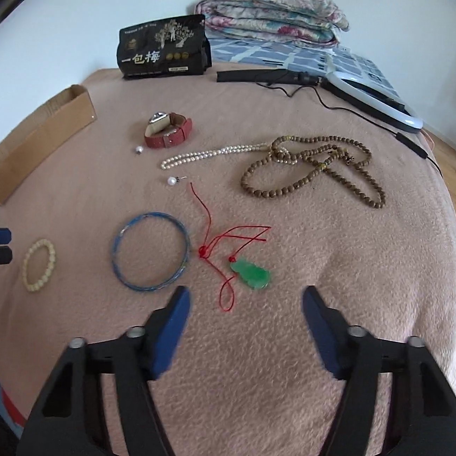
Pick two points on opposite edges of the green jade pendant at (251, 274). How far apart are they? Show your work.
True size ≈ 3.1 cm
Endpoints: (230, 264), (268, 283)
Size in the image = sqrt((268 - 230)^2 + (283 - 264)^2) = 42 px
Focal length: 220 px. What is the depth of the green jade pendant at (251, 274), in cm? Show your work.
Depth = focal length * true size / size in the image = 220 * 3.1 / 42 = 16.2 cm
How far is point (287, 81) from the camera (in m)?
0.347
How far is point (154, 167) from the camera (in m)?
0.210
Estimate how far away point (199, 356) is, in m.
0.124
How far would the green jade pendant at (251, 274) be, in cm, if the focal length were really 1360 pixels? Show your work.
Depth = focal length * true size / size in the image = 1360 * 3.1 / 42 = 100.4 cm
